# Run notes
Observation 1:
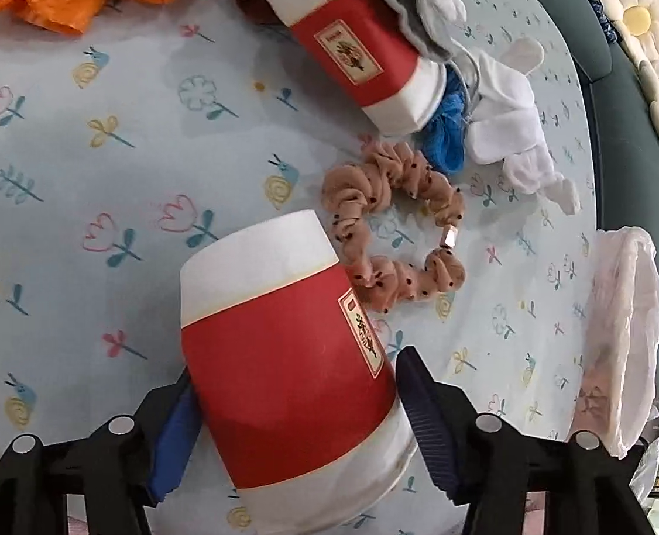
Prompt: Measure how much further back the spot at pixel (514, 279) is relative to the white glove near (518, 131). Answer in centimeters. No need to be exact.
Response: 3 cm

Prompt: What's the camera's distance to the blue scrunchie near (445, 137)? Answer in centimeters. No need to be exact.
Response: 17 cm

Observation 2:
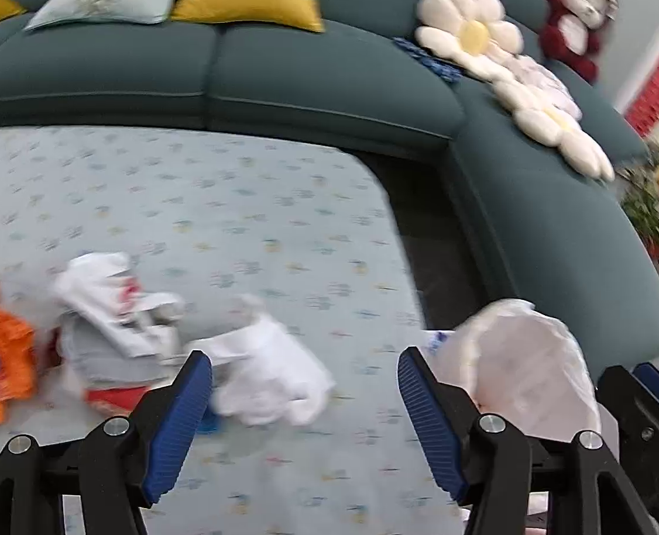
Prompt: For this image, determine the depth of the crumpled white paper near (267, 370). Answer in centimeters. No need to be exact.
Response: 27 cm

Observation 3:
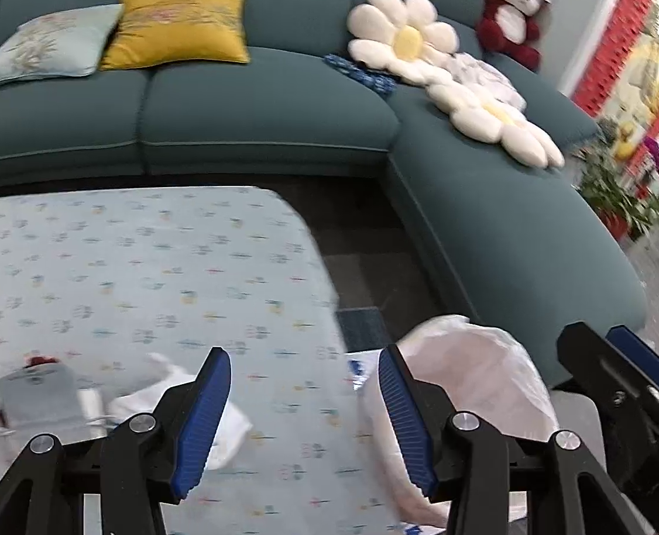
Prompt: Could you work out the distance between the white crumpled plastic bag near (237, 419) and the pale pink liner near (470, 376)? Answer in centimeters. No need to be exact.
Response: 33 cm

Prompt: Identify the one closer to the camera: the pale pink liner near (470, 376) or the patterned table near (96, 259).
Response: the patterned table

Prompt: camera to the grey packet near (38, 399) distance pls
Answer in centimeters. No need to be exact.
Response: 20 cm

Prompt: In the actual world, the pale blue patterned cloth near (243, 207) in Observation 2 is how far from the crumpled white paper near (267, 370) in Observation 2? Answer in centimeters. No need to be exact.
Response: 20 cm

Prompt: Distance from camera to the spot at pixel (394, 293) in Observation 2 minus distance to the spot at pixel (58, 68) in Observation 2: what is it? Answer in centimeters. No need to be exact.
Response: -18 cm

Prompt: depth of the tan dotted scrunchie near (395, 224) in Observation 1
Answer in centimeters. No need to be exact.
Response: 17 cm

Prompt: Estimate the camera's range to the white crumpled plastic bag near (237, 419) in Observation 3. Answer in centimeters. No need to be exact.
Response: 29 cm

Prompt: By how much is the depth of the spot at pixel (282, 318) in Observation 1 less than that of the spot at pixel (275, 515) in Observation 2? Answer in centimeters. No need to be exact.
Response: 14 cm

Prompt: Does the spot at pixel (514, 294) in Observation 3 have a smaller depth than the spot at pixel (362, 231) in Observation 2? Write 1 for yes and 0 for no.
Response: 0

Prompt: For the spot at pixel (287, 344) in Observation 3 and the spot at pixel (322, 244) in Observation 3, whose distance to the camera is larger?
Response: the spot at pixel (322, 244) in Observation 3

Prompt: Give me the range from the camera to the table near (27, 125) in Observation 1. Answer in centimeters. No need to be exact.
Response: 10 cm

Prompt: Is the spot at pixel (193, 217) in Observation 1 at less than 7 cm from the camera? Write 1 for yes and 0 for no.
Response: 0

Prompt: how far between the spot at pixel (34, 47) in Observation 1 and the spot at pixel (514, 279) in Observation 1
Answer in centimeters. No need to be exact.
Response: 28 cm

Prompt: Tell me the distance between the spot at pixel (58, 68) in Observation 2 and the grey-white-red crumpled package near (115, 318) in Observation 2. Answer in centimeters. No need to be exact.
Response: 79 cm

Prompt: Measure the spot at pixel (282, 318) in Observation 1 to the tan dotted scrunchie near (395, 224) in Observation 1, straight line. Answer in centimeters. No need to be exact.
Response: 9 cm

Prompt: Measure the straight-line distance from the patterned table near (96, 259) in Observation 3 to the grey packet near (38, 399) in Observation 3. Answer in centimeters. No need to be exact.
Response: 21 cm

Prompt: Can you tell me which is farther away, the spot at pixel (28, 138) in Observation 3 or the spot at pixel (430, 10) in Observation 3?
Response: the spot at pixel (430, 10) in Observation 3

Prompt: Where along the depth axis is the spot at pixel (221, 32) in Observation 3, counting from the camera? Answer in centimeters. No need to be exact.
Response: 83 cm

